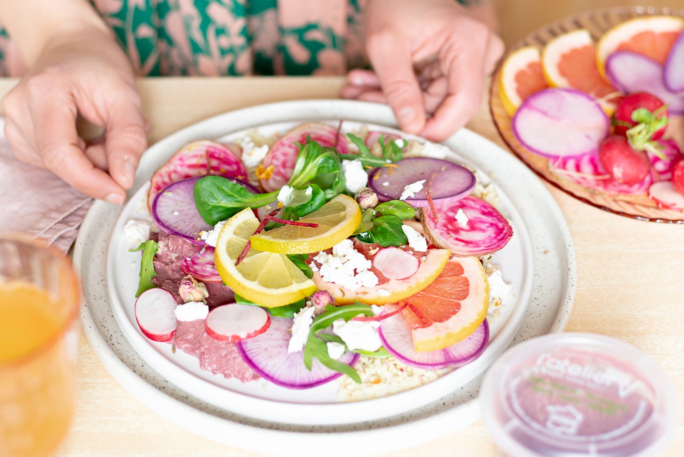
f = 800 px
Is the grapefruit slice seen at column 448, row 305 less than 180 mm from the camera? Return a boolean. Answer: false
I need to know: is the large white charger plate seen at column 299, row 408 over 300 mm from the camera? Return a boolean. Answer: true
How far is the lemon slice seen at column 314, row 238 from me, looking through this camera in millimetres? Roughly is fine. Tell me briefly. Answer: It's roughly 430 mm from the lens.
What is the depth value of the spot at pixel column 183, row 238 in millimetres? Roughly is fine. Tell me briefly. Answer: Close to 475 mm.
What's the depth to the spot at pixel column 97, row 311 in millimetres? Roughly is fine. Tell me briefly. Answer: It's 465 mm away.
